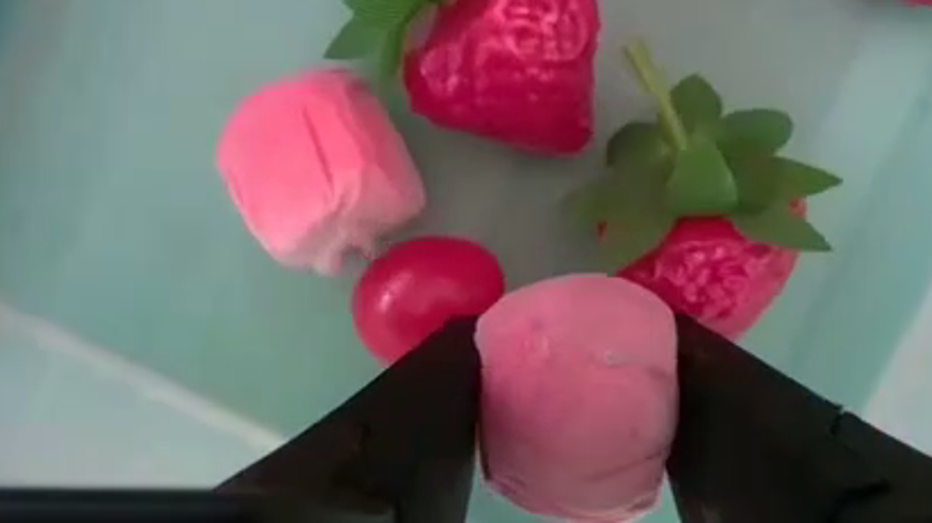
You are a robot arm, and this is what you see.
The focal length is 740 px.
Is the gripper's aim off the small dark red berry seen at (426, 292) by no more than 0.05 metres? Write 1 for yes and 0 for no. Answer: 1
